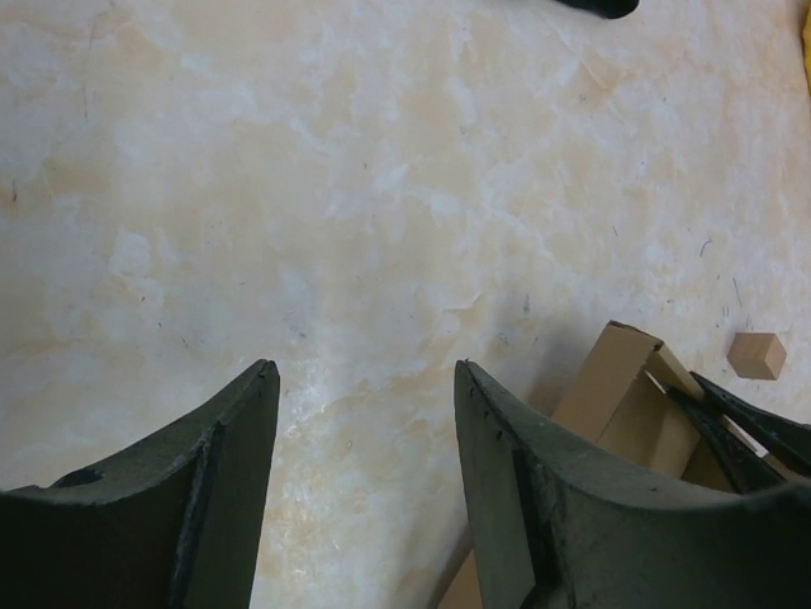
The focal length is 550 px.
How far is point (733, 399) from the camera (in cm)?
25.7
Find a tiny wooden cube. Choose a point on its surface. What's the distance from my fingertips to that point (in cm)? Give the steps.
Where the fingertips would meet: pixel (364, 376), depth ≈ 14.9 cm
Tiny wooden cube: pixel (757, 352), depth ≈ 38.7 cm
Ahead = object depth − fingertip depth = 38.7 − 14.9 = 23.8 cm
Right of the fingertips ≈ 28.0 cm
Down from the fingertips ≈ 1.4 cm
Total distance = √(ahead² + right² + down²) = √(23.8² + 28.0² + 1.4²) = 36.8 cm
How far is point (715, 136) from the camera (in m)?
0.402
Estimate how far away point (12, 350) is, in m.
0.177
